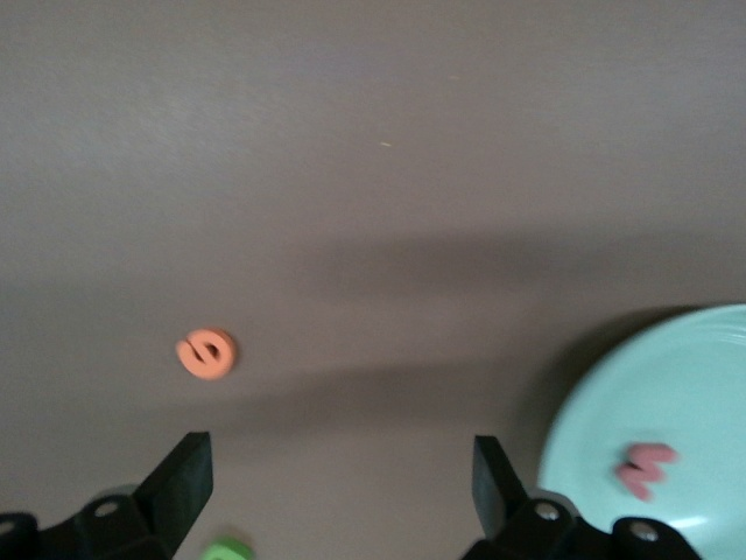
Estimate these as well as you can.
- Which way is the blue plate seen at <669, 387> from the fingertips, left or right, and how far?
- 176 mm right.
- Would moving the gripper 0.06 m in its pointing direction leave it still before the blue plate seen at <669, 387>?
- Yep.
